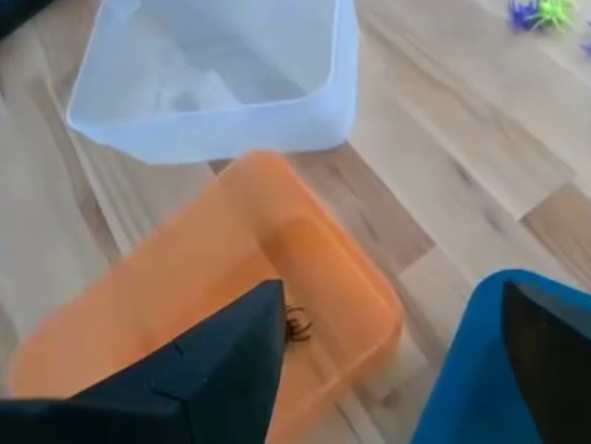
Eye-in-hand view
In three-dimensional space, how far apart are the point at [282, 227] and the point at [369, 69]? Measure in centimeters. 13.0 centimeters
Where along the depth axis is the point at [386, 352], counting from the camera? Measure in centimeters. 26.6 centimeters
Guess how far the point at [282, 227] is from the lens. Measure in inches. 12.6 inches
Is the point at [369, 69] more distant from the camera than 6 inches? yes
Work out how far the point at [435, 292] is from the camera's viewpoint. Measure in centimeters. 26.7 centimeters
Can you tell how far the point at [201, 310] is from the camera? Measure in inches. 12.6 inches
